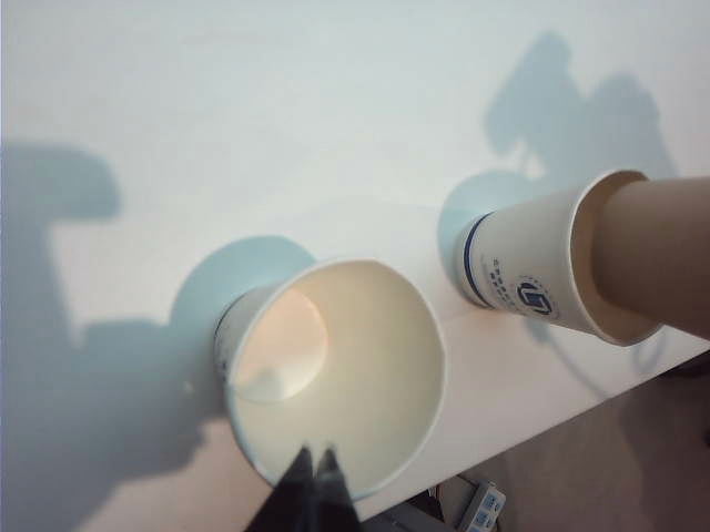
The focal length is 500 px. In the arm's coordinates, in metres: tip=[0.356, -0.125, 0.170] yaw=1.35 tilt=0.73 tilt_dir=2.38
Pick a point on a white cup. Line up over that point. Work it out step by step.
White cup: pixel (328, 355)
Spot straight below the gripper: (208, 381)
Error right in the image ≈ 0.055 m
Error up in the image ≈ 0.010 m
Image right, in the arm's axes = (cos(yaw), sin(yaw)) = (cos(1.35), sin(1.35)) = (0.219, 0.976)
Image up, in the arm's axes = (-sin(yaw), cos(yaw)) = (-0.976, 0.219)
Move = error right × image right + error up × image up = 0.055 × (0.219, 0.976) + 0.010 × (-0.976, 0.219) = (0.002, 0.056) m
Goal = tip + move = (0.356, -0.125) + (0.002, 0.056) = (0.358, -0.069) m
Length of the move = √(0.002² + 0.056²) = 0.056 m
Lined up already (within 0.02 m)? 0.056 ≥ 0.02, so no
